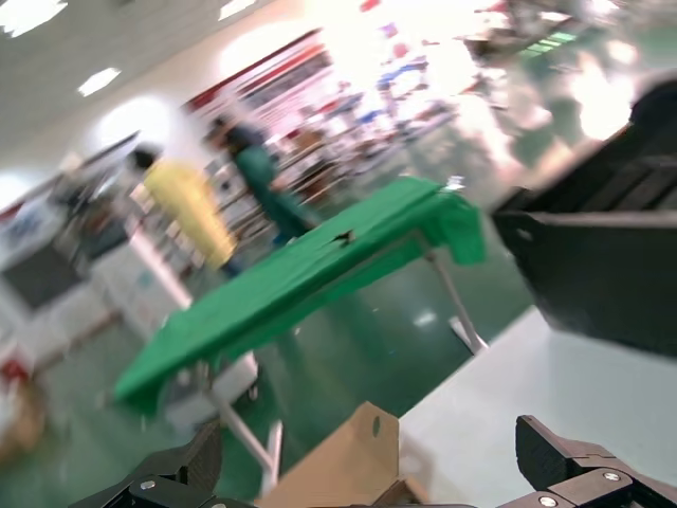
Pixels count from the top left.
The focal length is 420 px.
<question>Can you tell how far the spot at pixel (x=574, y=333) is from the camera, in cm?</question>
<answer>About 45.5 centimetres.</answer>
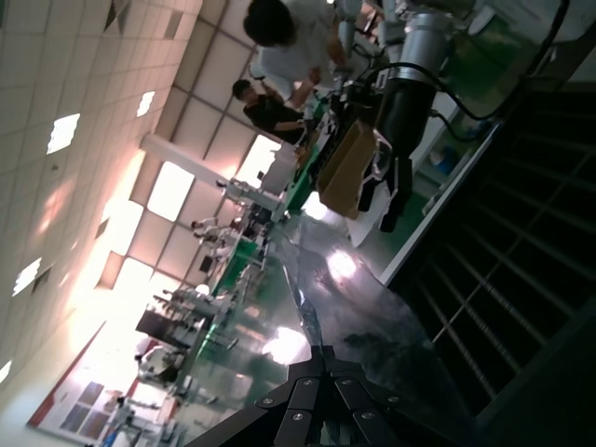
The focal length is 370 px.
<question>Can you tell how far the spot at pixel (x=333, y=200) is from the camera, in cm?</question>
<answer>About 136.8 centimetres.</answer>
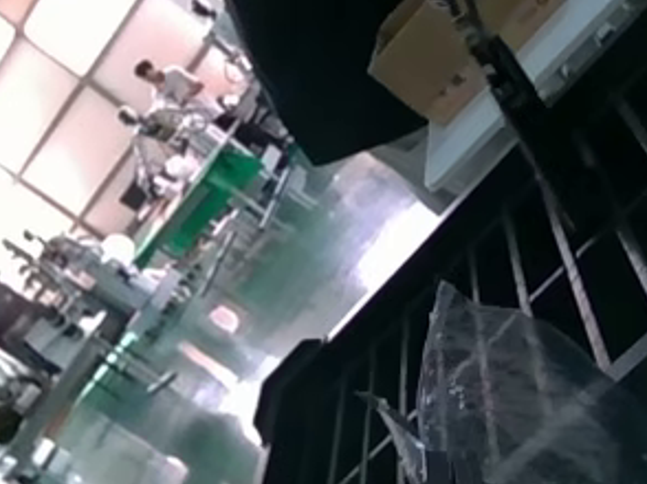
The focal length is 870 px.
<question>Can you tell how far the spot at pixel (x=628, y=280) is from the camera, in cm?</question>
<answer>About 46.4 centimetres.</answer>
